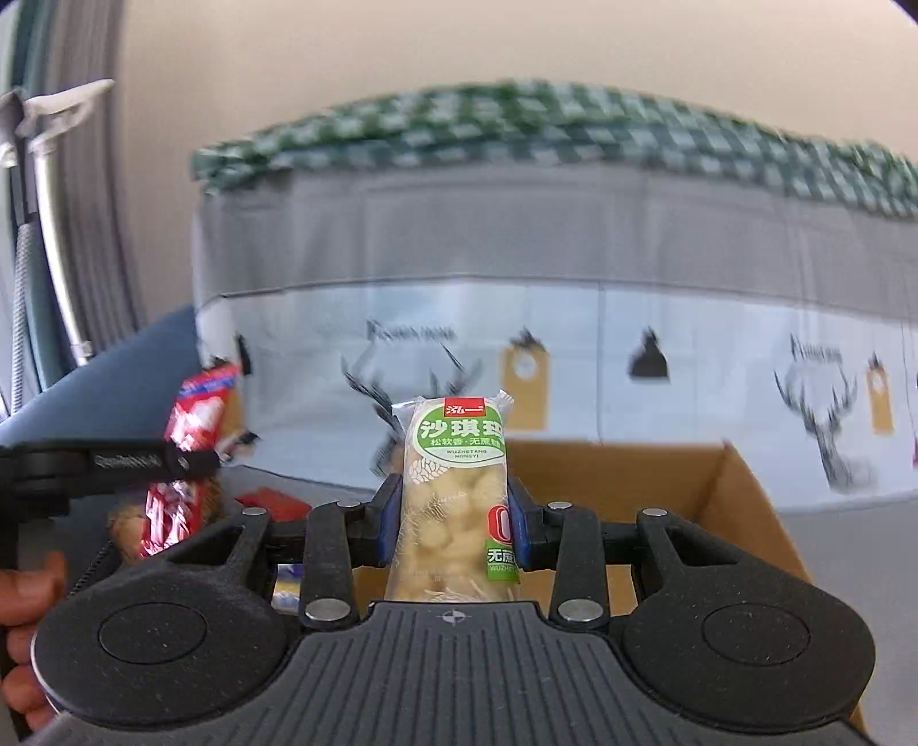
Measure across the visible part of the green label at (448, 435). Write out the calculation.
Physical span ≈ 2.9 cm
Edges: (414, 435), (502, 435)
Span in the image = 502 - 414 = 88 px
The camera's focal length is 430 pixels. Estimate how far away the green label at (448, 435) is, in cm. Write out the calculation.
Depth = focal length × physical span / span in the image = 430 × 2.9 / 88 = 14.2 cm
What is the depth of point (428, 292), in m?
0.558
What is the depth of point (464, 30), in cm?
55.1
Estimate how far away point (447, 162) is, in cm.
51.1
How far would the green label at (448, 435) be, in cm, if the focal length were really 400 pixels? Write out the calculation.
Depth = focal length × physical span / span in the image = 400 × 2.9 / 88 = 13.2 cm
